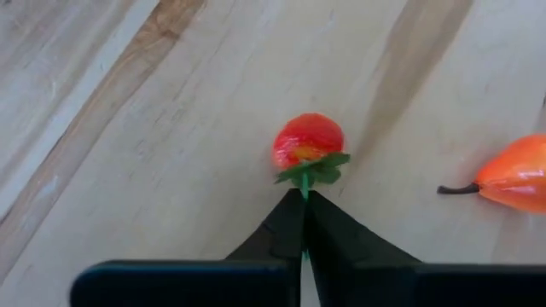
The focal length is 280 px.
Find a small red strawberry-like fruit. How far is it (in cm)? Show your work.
Pixel: (308, 156)
Edges: (293, 183), (330, 118)
Size in pixels = √((330 − 293)² + (183 − 118)²) = 75 px
Physical size ≈ 3.1 cm
Distance from the camera = focal length × physical size ÷ size in pixels = 280 × 3.1 ÷ 75 = 11.6 cm
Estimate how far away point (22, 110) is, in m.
0.104
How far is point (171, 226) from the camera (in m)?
0.108
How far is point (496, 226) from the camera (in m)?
0.132
